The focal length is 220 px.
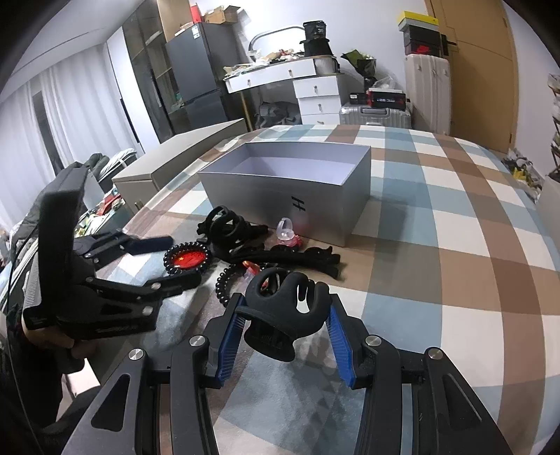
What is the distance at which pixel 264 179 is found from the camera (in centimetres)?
18.5

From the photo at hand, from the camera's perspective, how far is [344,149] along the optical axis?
0.729ft

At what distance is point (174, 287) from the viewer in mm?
164

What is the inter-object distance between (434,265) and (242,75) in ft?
6.367

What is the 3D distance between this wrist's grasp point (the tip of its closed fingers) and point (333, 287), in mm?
52

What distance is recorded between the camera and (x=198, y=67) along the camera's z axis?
4.439ft

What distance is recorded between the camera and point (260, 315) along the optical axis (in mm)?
96

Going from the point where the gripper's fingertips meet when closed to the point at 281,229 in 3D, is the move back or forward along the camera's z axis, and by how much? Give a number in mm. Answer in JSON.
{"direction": "forward", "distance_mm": 69}

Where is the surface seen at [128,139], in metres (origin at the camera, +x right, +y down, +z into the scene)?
(-2.350, -1.544, 2.289)

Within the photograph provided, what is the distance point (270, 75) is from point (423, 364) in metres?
1.847

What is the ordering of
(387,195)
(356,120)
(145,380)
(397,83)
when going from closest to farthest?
(145,380) → (387,195) → (356,120) → (397,83)

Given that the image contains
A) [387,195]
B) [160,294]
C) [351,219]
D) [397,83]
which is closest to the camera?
[160,294]

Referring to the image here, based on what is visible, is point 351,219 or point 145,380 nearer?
point 145,380

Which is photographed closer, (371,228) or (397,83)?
(371,228)

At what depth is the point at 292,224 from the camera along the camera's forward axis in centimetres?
20.7

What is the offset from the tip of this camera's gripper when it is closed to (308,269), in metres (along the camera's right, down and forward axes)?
(0.018, -0.014, 0.055)

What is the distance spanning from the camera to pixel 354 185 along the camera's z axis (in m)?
0.177

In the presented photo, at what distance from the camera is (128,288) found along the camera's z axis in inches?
5.19

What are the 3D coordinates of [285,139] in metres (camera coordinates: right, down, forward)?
(-0.004, -0.245, 0.471)

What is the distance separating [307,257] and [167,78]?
2716mm

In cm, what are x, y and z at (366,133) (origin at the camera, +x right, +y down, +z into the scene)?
(18.2, -25.1, 42.6)

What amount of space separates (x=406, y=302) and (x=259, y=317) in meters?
0.114

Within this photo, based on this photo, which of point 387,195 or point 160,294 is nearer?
point 160,294

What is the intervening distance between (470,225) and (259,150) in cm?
29.0

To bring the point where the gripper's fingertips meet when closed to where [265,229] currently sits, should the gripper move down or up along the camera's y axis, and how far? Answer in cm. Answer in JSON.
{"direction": "up", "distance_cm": 5.1}

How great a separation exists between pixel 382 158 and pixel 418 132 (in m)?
0.228

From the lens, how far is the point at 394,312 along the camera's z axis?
0.454ft
